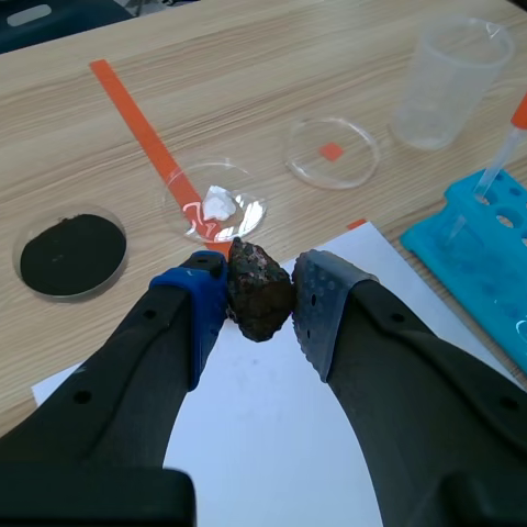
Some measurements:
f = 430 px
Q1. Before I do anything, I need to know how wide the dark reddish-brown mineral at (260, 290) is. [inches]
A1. 0.8 inches

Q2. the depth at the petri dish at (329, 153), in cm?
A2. 41.6 centimetres

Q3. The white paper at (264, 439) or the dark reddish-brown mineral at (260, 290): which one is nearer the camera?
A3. the dark reddish-brown mineral

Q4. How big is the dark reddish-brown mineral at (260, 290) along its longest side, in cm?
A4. 3.1 centimetres

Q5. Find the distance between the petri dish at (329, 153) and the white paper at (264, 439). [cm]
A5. 27.4 centimetres

